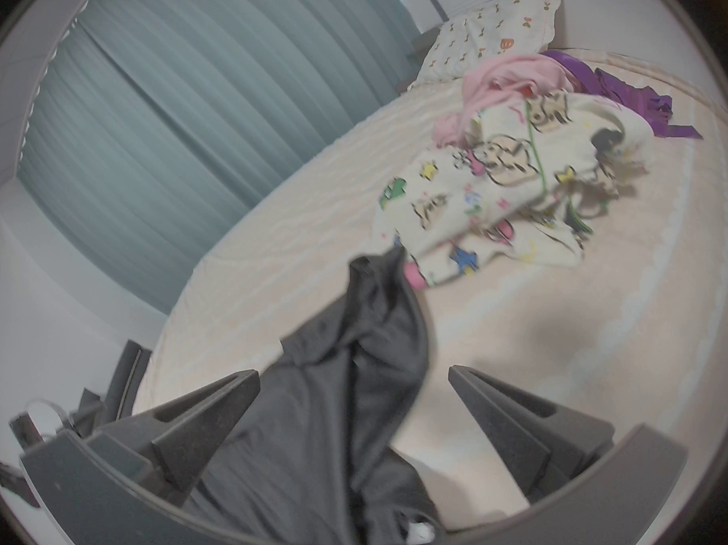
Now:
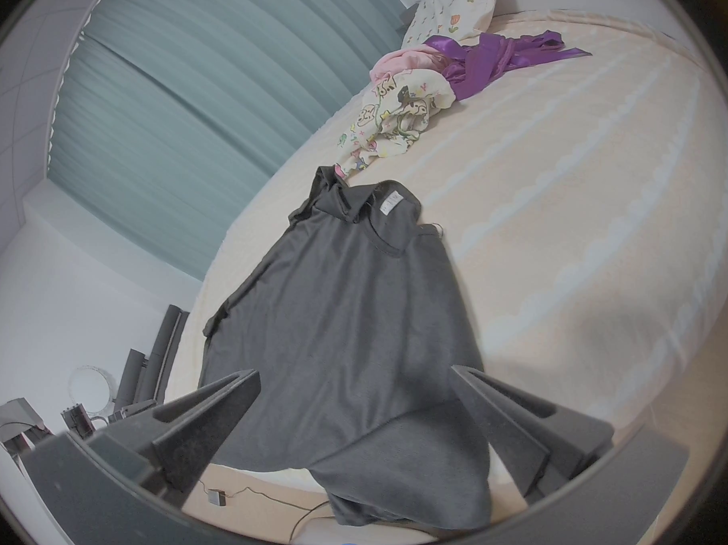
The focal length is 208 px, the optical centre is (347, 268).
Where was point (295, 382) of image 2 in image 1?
out of view
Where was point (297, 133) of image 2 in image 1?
[286, 161]
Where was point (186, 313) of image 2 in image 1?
[148, 351]
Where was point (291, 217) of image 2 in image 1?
[289, 346]
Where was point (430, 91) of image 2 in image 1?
[638, 156]
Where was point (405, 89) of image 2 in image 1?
[616, 136]
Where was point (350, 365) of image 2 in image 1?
out of view
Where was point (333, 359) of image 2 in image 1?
out of view
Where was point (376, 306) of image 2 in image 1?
out of view
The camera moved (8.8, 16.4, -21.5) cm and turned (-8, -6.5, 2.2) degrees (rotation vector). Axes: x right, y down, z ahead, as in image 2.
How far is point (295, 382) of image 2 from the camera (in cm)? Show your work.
Match in image 1: out of view, so can't triangulate
Depth: about 20.8 cm
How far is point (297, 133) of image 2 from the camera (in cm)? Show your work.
Match in image 1: (286, 161)
Lens distortion: too large to triangulate
Depth: about 138.5 cm
